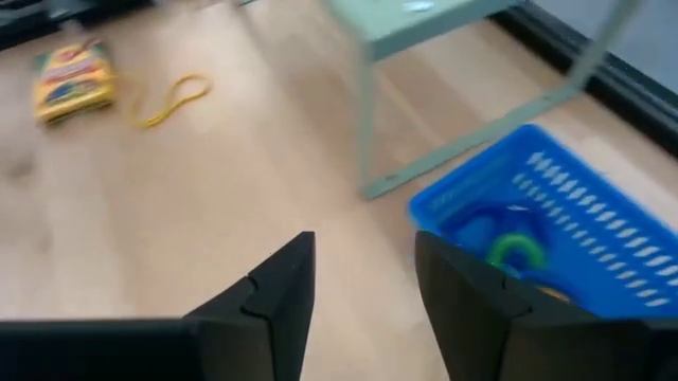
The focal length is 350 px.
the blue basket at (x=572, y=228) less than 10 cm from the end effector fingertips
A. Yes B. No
B
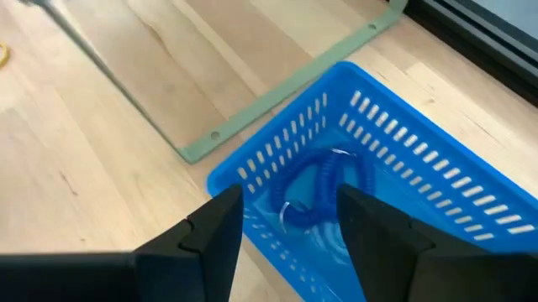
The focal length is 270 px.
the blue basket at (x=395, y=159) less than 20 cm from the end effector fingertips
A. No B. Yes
B
